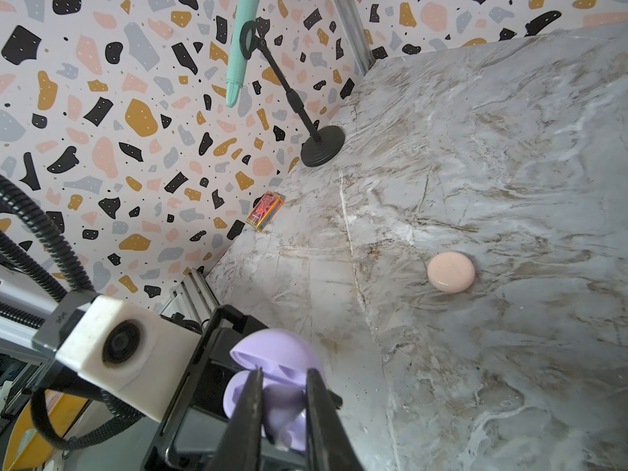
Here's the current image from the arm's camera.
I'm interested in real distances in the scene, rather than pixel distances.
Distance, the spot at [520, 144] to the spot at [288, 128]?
About 49.7 cm.
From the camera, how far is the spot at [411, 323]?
About 35.0 cm.
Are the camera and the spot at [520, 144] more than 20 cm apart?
Yes.
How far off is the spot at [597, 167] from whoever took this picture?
About 34.6 cm.
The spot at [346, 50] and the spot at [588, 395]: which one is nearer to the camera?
The spot at [588, 395].
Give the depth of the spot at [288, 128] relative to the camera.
About 71.3 cm.
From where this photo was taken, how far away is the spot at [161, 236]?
About 59.7 cm.
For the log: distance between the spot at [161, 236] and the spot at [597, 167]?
About 74.2 cm.
